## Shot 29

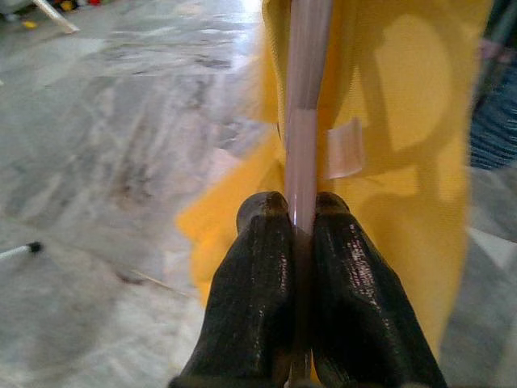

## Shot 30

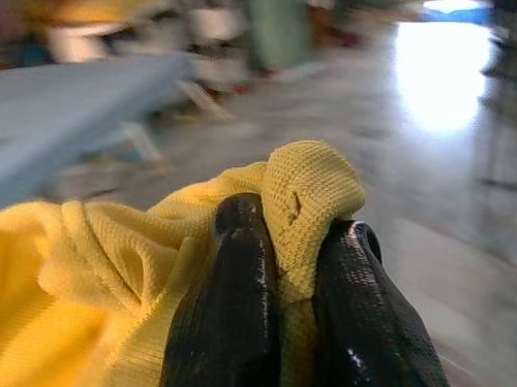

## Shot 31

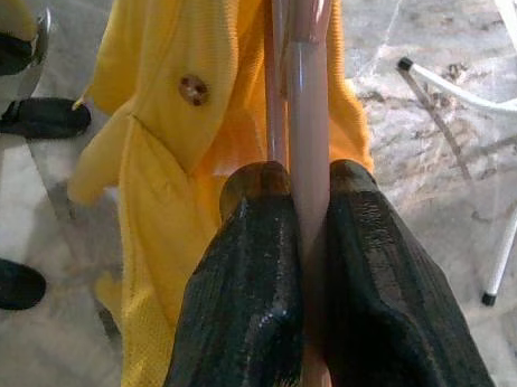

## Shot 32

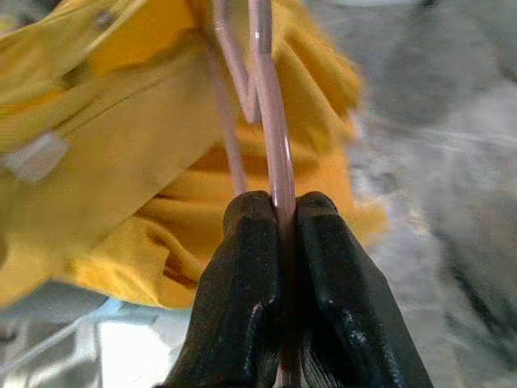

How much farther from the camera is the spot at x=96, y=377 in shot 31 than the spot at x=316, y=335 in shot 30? 679mm
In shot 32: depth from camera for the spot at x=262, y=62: 91mm
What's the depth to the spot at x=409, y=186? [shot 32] 718mm
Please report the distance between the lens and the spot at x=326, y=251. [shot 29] 68mm
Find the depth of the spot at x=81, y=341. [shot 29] 749mm
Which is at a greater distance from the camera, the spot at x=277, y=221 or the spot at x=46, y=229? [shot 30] the spot at x=46, y=229
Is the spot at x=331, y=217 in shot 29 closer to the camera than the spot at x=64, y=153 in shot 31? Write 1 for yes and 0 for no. 1
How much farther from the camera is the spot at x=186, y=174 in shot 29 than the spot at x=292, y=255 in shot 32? 961mm
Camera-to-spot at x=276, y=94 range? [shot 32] 92mm
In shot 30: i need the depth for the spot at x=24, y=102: 868mm
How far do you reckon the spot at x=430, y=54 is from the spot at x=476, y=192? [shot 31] 350mm
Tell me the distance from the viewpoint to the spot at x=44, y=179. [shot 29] 1018mm
